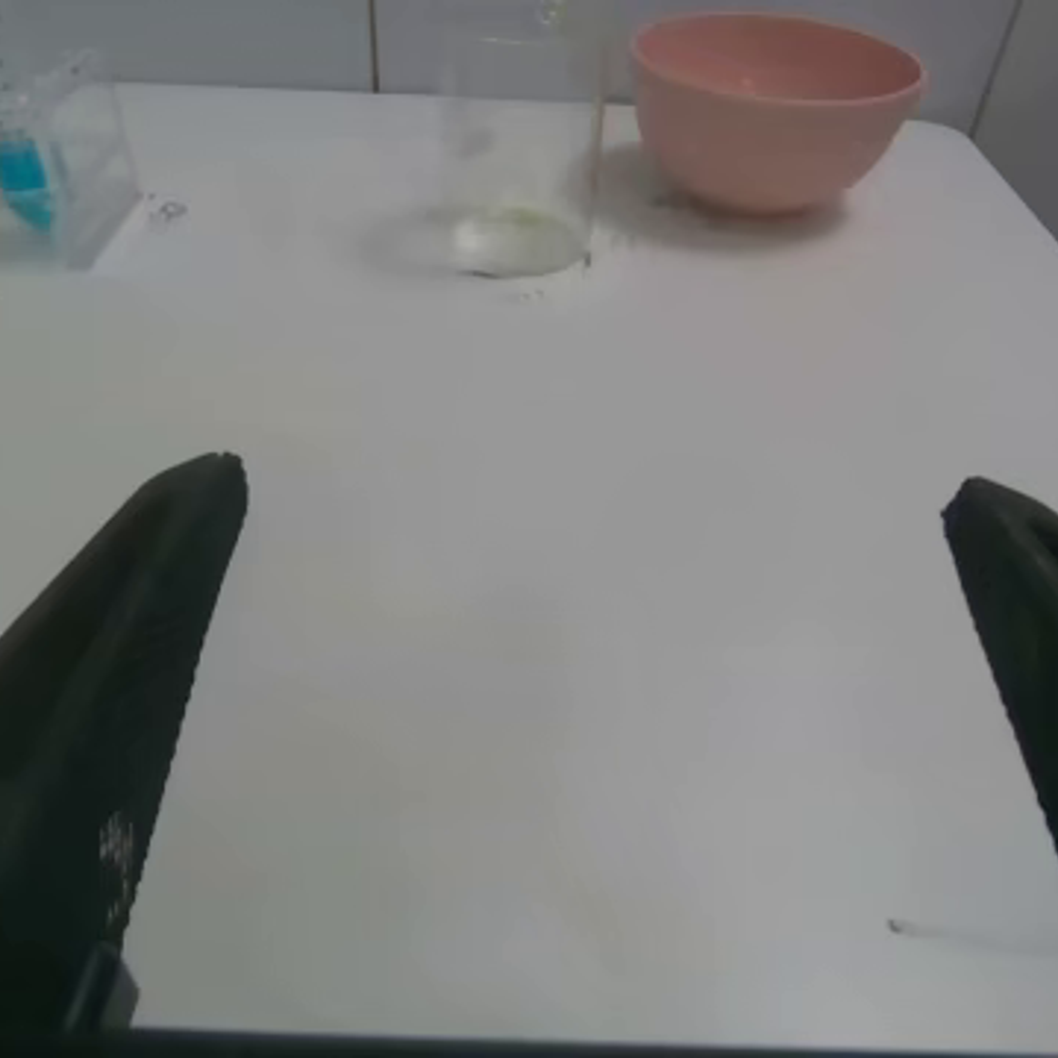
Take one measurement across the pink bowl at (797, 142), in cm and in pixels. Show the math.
Physical span ≈ 12.8 cm
Edge pixels: (639, 114), (909, 114)
Span in the image = 909 - 639 = 270 px
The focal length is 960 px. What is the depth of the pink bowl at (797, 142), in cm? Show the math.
Depth = focal length * physical span / span in the image = 960 * 12.8 / 270 = 45.5 cm
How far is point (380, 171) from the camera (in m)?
0.536
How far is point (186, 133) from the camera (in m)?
0.571
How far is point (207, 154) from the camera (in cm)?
54.9
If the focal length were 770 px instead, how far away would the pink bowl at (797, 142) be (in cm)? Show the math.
Depth = focal length * physical span / span in the image = 770 * 12.8 / 270 = 36.5 cm
